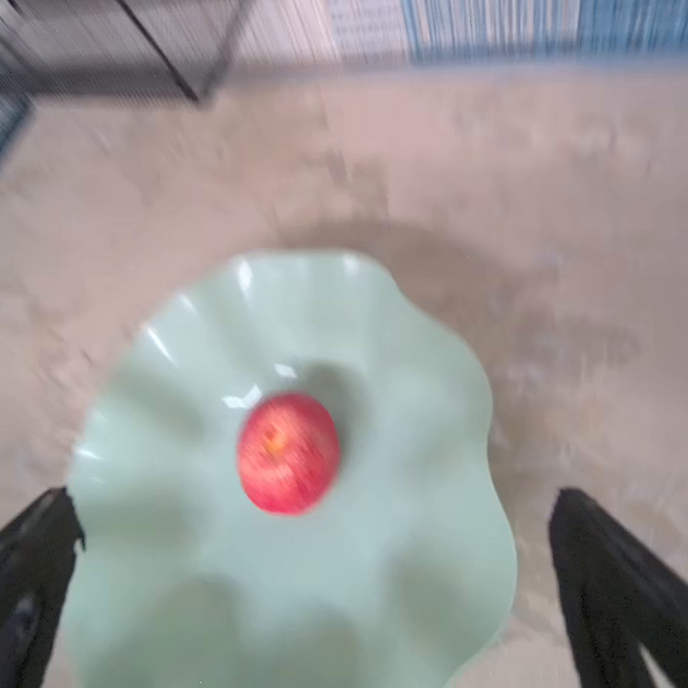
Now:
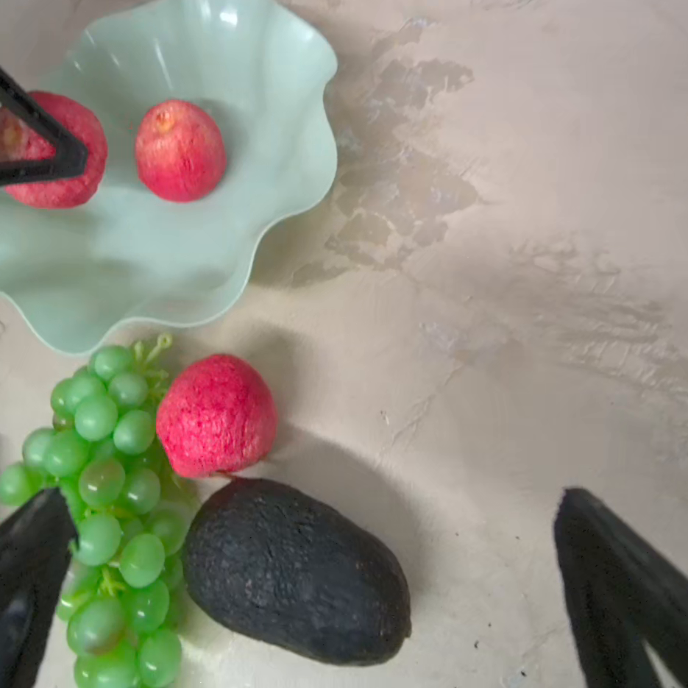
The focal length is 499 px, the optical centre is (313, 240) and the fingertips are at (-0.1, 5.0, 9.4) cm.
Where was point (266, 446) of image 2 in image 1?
out of view
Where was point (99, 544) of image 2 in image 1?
out of view
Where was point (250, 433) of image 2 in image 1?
out of view
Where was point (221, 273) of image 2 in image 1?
[357, 630]
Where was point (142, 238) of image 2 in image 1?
[246, 561]
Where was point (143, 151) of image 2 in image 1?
[252, 477]
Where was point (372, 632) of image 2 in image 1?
out of view
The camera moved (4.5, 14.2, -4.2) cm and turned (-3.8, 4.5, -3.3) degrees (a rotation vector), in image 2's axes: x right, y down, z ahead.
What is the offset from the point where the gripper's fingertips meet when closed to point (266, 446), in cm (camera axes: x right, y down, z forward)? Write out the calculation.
Same point in image 1: out of view, so can't triangulate
Depth by eye ≈ 23.0 cm
Right of the camera ≈ -2.2 cm
Down from the camera ≈ 8.9 cm
From the fingertips = (right, down, depth) − fingertips = (-2.2, 8.9, 23.0) − (-0.1, 5.0, 9.4) = (-2.1, 3.9, 13.6) cm
Between the fingers? no
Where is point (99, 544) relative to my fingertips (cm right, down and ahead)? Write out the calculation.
Same point in image 1: out of view, so can't triangulate
Depth by eye ≈ 20.4 cm
Right of the camera ≈ -8.8 cm
Down from the camera ≈ 11.6 cm
From the fingertips = (right, down, depth) − fingertips = (-8.8, 11.6, 20.4) − (-0.1, 5.0, 9.4) = (-8.7, 6.6, 11.0) cm
Between the fingers? no
